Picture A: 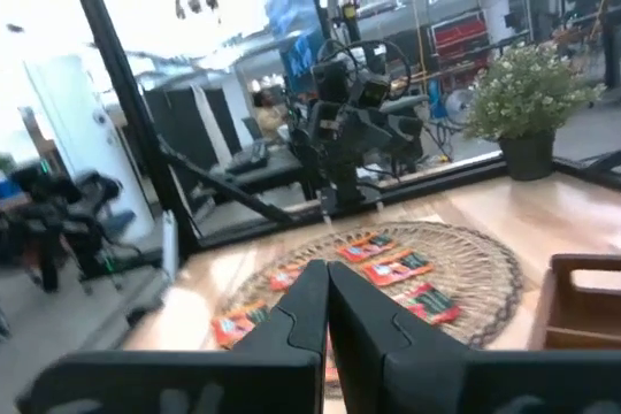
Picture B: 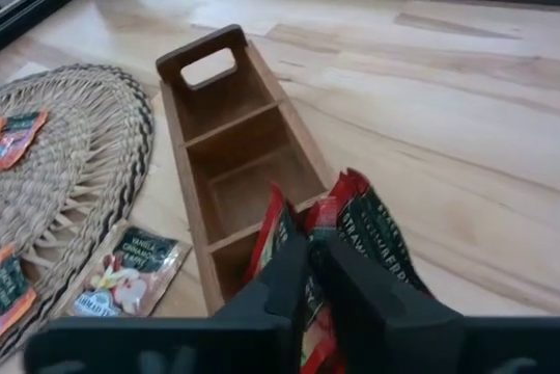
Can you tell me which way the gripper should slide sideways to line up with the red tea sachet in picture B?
Left.
